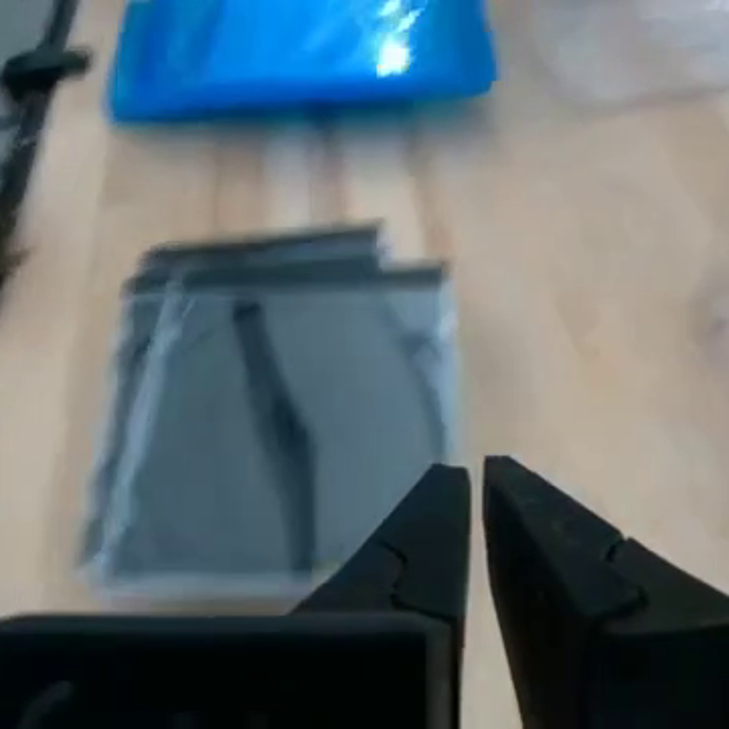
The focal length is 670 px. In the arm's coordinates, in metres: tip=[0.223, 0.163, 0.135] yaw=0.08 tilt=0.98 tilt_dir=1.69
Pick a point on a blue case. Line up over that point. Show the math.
Blue case: pixel (213, 53)
Where the gripper would land: (470, 672)
Gap right in the picture ≈ -0.141 m
Gap up in the picture ≈ 0.346 m
Picture right, in the arm's axes = (cos(yaw), sin(yaw)) = (cos(0.08), sin(0.08)) = (0.997, 0.080)
Picture up, in the arm's axes = (-sin(yaw), cos(yaw)) = (-0.080, 0.997)
Move = gap right * picture right + gap up * picture up = -0.141 * (0.997, 0.080) + 0.346 * (-0.080, 0.997) = (-0.168, 0.334) m
New position = tip + move = (0.223, 0.163) + (-0.168, 0.334) = (0.055, 0.497) m
Length of the move = sqrt((-0.168)^2 + 0.334^2) = 0.374 m
Already lined up (within 0.02 m)? 0.374 >= 0.02, so no
